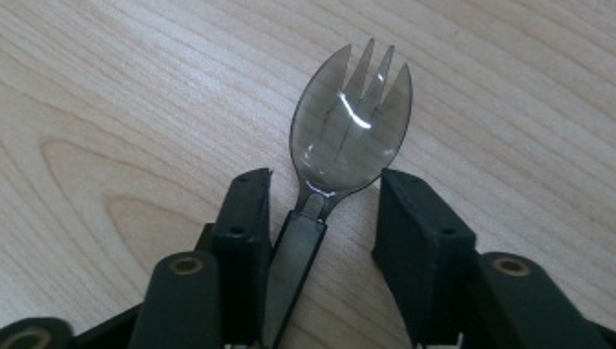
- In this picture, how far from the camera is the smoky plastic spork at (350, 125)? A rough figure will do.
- 4 inches.
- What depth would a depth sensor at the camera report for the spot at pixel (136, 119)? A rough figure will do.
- 5 inches.
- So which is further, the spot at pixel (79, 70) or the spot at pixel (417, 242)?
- The spot at pixel (79, 70).
